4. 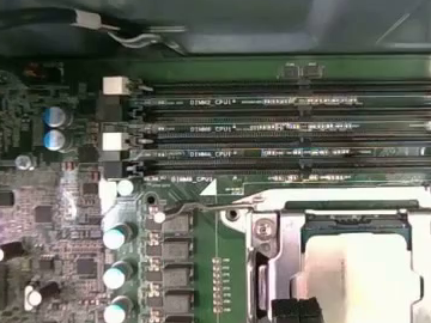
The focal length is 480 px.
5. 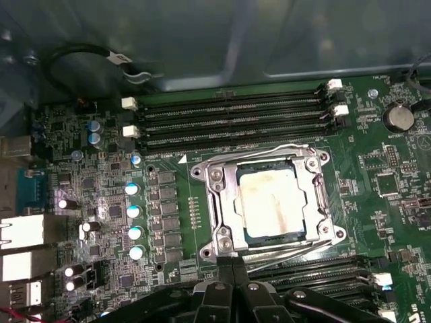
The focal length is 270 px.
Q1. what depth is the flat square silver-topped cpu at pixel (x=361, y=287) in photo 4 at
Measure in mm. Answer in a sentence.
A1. The z-distance from the camera to the flat square silver-topped cpu at pixel (x=361, y=287) in photo 4 is 177 millimetres.

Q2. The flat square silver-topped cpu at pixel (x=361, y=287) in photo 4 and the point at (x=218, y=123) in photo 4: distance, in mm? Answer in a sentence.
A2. The actual distance between the flat square silver-topped cpu at pixel (x=361, y=287) in photo 4 and the point at (x=218, y=123) in photo 4 is close to 83 millimetres.

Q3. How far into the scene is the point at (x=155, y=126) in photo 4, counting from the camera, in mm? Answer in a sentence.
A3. The camera sees the point at (x=155, y=126) in photo 4 at a depth of 187 millimetres.

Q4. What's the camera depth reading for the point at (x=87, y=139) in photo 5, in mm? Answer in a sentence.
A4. The distance between the lens and the point at (x=87, y=139) in photo 5 is 188 millimetres.

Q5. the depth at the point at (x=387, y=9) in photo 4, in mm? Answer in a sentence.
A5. From the lens, the point at (x=387, y=9) in photo 4 is about 131 millimetres away.

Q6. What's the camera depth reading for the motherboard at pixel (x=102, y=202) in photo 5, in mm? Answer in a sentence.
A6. The camera is separated from the motherboard at pixel (x=102, y=202) in photo 5 by 181 millimetres.

